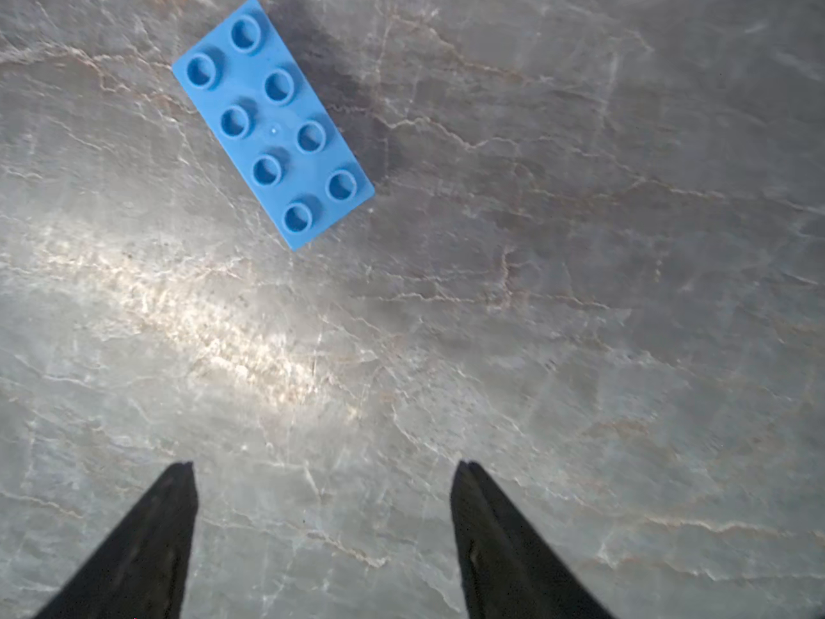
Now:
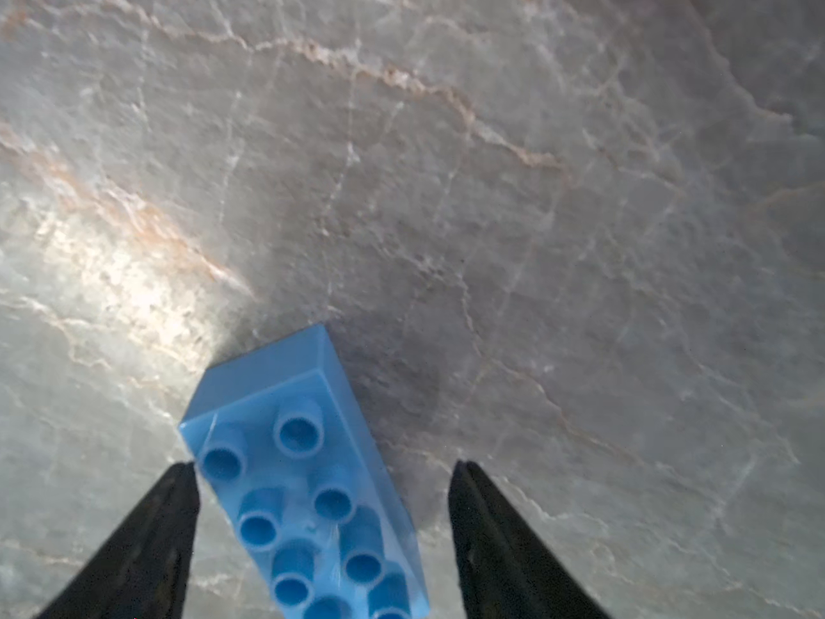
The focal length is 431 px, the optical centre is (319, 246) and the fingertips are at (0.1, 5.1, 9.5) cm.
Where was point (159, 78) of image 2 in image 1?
out of view
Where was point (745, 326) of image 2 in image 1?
out of view
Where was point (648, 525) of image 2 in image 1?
[551, 136]
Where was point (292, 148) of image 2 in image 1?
out of view
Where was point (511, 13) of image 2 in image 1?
out of view
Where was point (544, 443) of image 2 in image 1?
[449, 79]
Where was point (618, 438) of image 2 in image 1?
[504, 61]
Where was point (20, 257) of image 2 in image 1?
[59, 15]
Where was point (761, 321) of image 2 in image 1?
out of view
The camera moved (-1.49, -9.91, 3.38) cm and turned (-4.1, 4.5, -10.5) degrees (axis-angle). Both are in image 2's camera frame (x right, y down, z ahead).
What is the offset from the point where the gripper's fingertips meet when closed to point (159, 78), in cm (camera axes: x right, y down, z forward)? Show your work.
In image 1: out of view, so can't triangulate
Depth by eye ≈ 8.6 cm
Right of the camera ≈ -3.2 cm
Down from the camera ≈ -3.1 cm
Offset = (right, down, depth) - fingertips = (-3.2, -3.1, 8.6) - (0.1, 5.1, 9.5) = (-3.3, -8.2, -0.9) cm
Is that point where the fingertips would close? no
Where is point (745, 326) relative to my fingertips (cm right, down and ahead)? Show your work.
In image 1: out of view, so can't triangulate
Depth by eye ≈ 9.8 cm
Right of the camera = (x - centre x) × depth / focal length = (745 - 319) × 9.8 / 431 = 9.7 cm
Down from the camera = (y - centre y) × depth / focal length = (326 - 246) × 9.8 / 431 = 1.8 cm
Offset = (right, down, depth) - fingertips = (9.7, 1.8, 9.8) - (0.1, 5.1, 9.5) = (9.6, -3.3, 0.3) cm
Is that point where the fingertips would close? no
